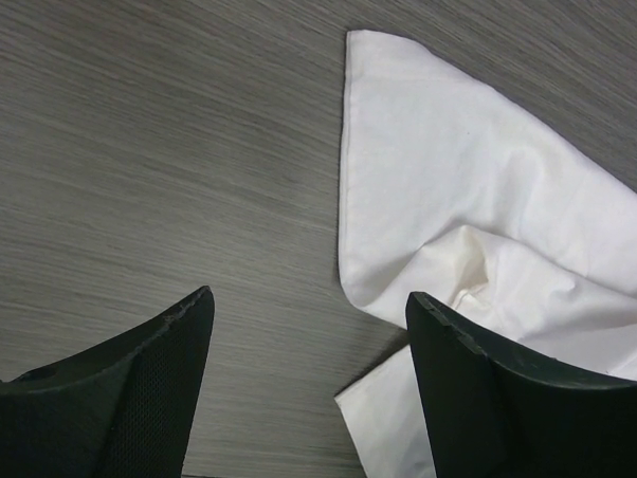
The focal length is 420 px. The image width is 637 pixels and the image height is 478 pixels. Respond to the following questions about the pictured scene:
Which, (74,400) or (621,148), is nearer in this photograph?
(74,400)

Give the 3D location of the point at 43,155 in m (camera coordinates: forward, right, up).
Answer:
(0.231, -0.153, 0.046)

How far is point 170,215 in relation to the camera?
0.259 m

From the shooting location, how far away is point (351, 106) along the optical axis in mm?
267

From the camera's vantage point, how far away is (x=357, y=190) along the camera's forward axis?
286 millimetres

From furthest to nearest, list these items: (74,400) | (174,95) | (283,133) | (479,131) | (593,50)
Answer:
(593,50), (479,131), (283,133), (174,95), (74,400)

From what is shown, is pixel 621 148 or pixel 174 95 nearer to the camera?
pixel 174 95

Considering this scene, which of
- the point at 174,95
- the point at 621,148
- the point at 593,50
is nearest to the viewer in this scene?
the point at 174,95

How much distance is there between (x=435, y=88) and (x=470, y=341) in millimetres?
216

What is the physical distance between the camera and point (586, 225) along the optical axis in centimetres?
35.1

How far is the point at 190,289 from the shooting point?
27.7 cm

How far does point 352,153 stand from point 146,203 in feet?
0.441

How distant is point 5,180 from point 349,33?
21.3 centimetres

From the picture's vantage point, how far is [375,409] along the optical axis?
0.350 metres

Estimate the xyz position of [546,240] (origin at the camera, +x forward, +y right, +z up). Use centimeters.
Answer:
(34.4, 19.1, -0.1)

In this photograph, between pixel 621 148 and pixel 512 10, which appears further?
pixel 621 148

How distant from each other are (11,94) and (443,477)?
0.863 ft

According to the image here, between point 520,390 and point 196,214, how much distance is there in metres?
0.228

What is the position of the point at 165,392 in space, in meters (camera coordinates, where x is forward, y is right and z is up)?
(0.098, -0.036, -0.037)

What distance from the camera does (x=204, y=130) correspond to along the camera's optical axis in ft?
0.818

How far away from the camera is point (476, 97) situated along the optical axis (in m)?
0.270

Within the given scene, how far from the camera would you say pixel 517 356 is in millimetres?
84

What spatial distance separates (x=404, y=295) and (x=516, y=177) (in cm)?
12.4
